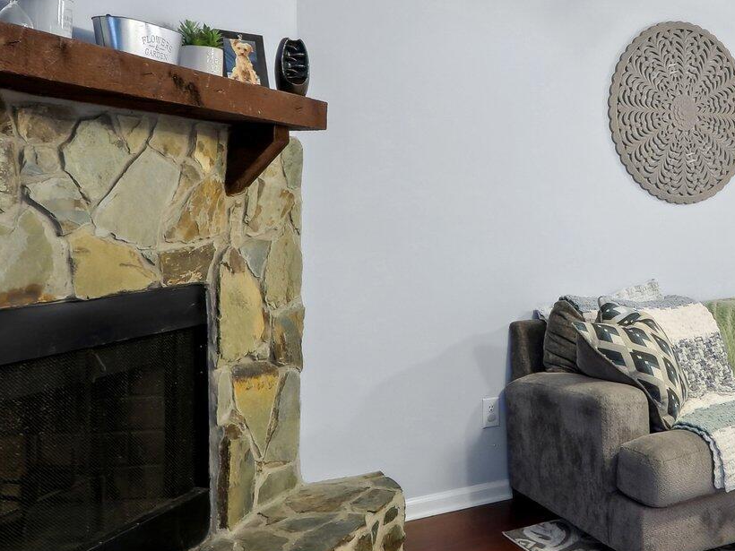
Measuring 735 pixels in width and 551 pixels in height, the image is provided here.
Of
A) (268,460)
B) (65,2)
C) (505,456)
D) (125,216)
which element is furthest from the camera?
(505,456)

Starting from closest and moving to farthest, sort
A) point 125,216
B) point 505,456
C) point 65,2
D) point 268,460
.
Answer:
point 65,2 → point 125,216 → point 268,460 → point 505,456

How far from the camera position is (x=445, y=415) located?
356 cm

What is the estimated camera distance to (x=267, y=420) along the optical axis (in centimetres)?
307

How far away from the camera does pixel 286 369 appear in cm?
318

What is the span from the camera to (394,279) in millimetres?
3455

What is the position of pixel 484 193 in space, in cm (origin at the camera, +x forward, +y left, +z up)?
(356, -50, 35)

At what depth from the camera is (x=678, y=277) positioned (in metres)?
3.94

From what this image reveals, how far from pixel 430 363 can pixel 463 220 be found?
60 centimetres

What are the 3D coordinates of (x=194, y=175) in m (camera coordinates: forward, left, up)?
(2.73, 0.48, 0.31)

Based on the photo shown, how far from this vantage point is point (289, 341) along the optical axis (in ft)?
10.5

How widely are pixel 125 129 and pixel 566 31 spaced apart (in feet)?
6.63

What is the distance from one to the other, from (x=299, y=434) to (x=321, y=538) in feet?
1.83

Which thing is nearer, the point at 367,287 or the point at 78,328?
the point at 78,328

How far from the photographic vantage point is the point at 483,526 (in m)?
3.39

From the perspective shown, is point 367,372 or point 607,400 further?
point 367,372

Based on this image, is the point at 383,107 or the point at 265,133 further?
the point at 383,107

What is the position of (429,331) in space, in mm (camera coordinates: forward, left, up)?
(3516, -273, -219)

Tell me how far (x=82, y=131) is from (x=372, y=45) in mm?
1335

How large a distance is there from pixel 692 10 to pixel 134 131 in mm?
2726

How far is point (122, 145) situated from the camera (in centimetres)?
247

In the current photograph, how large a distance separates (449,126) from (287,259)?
2.85ft

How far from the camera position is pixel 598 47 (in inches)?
146
